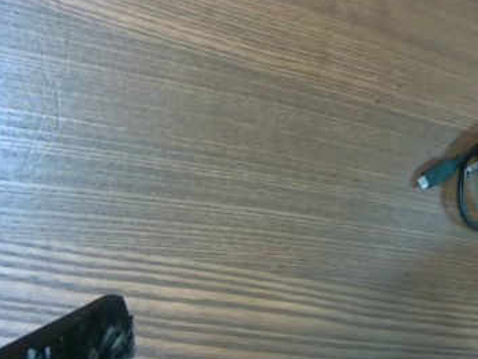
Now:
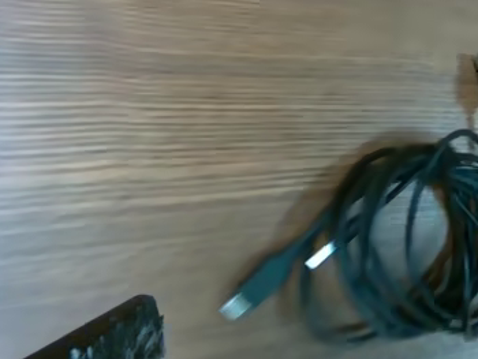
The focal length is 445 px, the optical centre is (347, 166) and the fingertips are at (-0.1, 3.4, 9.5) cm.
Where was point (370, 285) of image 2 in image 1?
out of view
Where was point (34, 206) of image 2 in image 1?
[337, 90]
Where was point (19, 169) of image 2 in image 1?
[336, 70]
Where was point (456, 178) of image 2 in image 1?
out of view
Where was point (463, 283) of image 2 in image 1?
out of view
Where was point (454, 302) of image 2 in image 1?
out of view
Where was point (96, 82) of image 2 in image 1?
[378, 37]
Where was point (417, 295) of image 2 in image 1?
out of view
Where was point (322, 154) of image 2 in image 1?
out of view
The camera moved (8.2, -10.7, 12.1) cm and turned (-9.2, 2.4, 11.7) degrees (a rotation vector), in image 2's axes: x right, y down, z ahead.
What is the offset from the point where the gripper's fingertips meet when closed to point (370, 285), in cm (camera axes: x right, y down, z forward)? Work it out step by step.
In image 1: out of view, so can't triangulate
Depth ≈ 20.6 cm
Right of the camera = (x − centre x) × depth ÷ focal length = (370 − 347) × 20.6 ÷ 445 = 1.1 cm
Down from the camera = (y − centre y) × depth ÷ focal length = (285 − 166) × 20.6 ÷ 445 = 5.5 cm
From the fingertips = (right, down, depth) − fingertips = (1.1, 5.5, 20.6) − (-0.1, 3.4, 9.5) = (1.2, 2.1, 11.1) cm
Between the fingers? no
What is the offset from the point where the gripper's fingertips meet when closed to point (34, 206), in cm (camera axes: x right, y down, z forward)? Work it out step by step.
In image 1: (337, 90)
Lens distortion: small
Without the rotation = (337, 90) rotated by (9.2, -2.4, -11.7) degrees = (294, 20)
Disparity in x = 294 − 34 = 260 px
Pixels from centre = 294 − 347 = -53 px
Depth = (focal length × move right − pixels from centre × move ahead) ÷ disparity = (445 × 8.2 − (-53) × 12.1) ÷ 260 = (3649 − (-641.3)) ÷ 260 = 4290.3 ÷ 260 = 16.5 cm
Right of the camera ≈ -11.8 cm
Down from the camera ≈ 1.5 cm
From the fingertips = (right, down, depth) − fingertips = (-11.8, 1.5, 16.5) − (-0.1, 3.4, 9.5) = (-11.7, -1.9, 7.0) cm
Between the fingers? no
